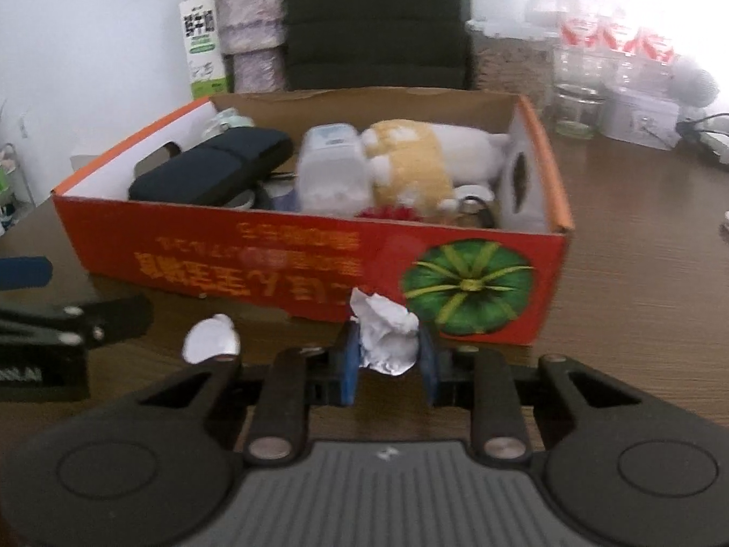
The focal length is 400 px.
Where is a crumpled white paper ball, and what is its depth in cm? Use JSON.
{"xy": [388, 334], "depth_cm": 13.7}
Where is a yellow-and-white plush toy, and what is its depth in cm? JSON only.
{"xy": [416, 154], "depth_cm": 26.4}
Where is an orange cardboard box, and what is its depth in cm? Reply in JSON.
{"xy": [119, 235], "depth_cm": 20.8}
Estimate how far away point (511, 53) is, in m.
0.45
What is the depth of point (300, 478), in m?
0.05
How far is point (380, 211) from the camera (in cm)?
24.4
